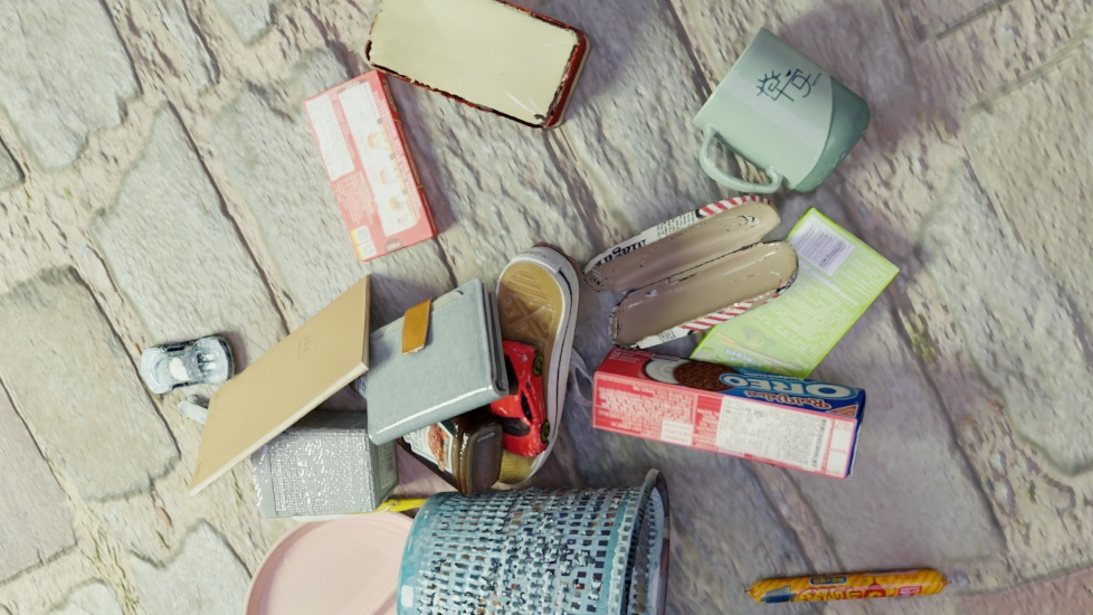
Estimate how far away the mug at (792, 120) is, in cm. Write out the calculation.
Edges: (815, 63), (723, 186)
Actual span ~ 11.6 cm
Span in pixels = sqrt((815 - 723)**2 + (186 - 63)**2) = 154 px
Focal length ~ 1030 px
Depth = focal length * actual span / span in pixels = 1030 * 11.6 / 154 = 77.6 cm
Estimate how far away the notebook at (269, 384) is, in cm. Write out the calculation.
Edges: (368, 277), (192, 495)
Actual span ~ 25.4 cm
Span in pixels = sqrt((368 - 192)**2 + (495 - 277)**2) = 280 px
Depth = focal length * actual span / span in pixels = 1030 * 25.4 / 280 = 93.4 cm
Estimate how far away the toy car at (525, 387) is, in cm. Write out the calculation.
Edges: (510, 340), (524, 456)
Actual span ~ 9.5 cm
Span in pixels = sqrt((524 - 510)**2 + (456 - 340)**2) = 117 px
Depth = focal length * actual span / span in pixels = 1030 * 9.5 / 117 = 83.6 cm
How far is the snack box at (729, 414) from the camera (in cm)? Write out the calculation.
Edges: (592, 380), (858, 435)
Actual span ~ 22.0 cm
Span in pixels = sqrt((858 - 592)**2 + (435 - 380)**2) = 272 px
Depth = focal length * actual span / span in pixels = 1030 * 22.0 / 272 = 83.3 cm
